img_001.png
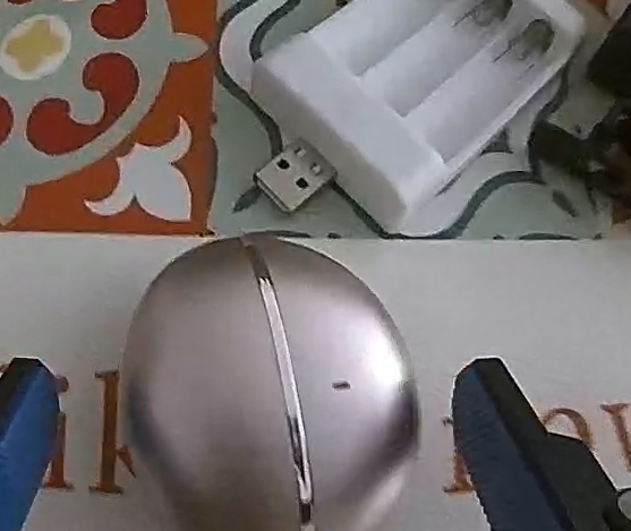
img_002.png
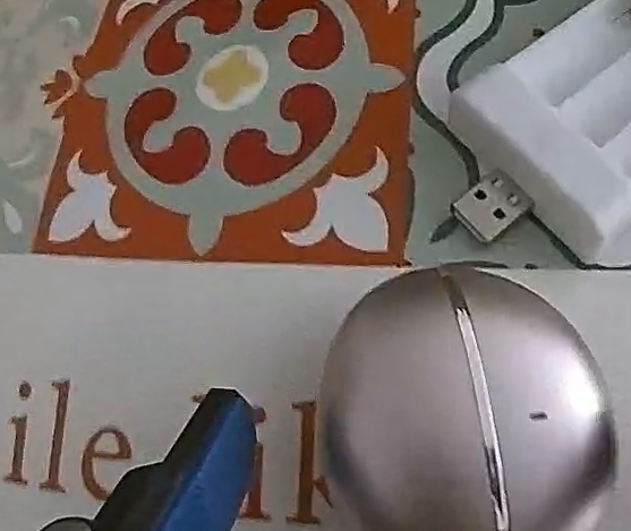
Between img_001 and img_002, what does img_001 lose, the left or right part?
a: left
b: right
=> a
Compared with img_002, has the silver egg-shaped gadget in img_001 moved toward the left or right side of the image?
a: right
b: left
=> b
